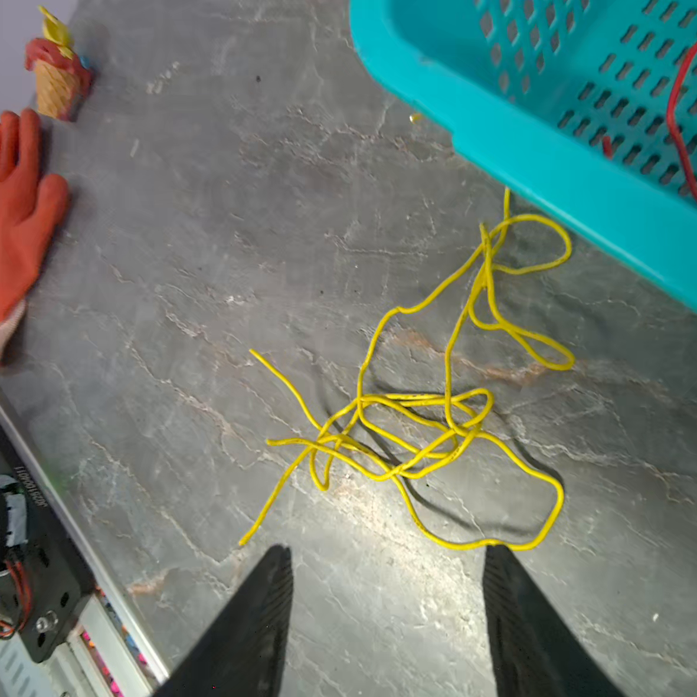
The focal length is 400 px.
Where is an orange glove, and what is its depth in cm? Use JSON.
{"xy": [16, 205], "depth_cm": 33.7}
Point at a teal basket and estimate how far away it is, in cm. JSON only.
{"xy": [536, 77], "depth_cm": 19.0}
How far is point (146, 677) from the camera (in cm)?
26.2
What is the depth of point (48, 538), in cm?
28.9
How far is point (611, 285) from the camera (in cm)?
18.5
